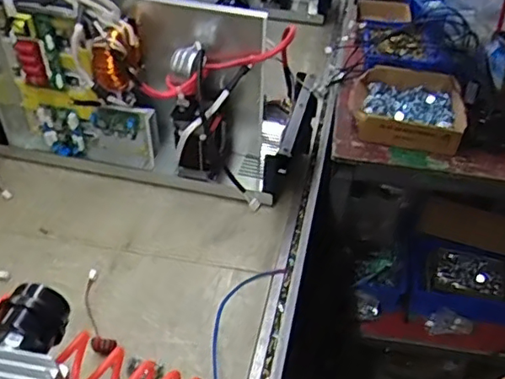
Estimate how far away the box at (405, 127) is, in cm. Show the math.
Endpoints: (348, 102), (467, 122)
True size ≈ 23.1 cm
Size in pixels = √((467 - 348)² + (122 - 102)²) = 121 px
Focal length ≈ 560 px
Distance = focal length · true size / size in pixels = 560 · 23.1 / 121 = 106.9 cm
